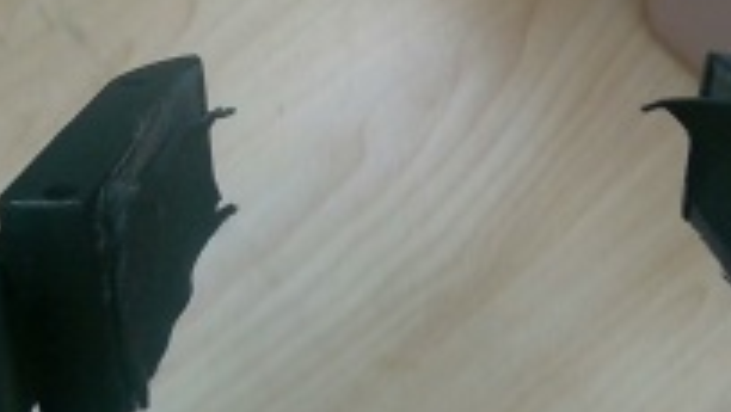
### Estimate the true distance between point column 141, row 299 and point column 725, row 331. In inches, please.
9.5 in

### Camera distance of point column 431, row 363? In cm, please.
27.4 cm

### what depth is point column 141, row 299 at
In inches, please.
3.3 in

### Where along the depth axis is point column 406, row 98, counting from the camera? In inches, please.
12.2 in

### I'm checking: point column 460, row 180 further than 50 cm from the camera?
no

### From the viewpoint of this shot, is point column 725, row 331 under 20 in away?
yes

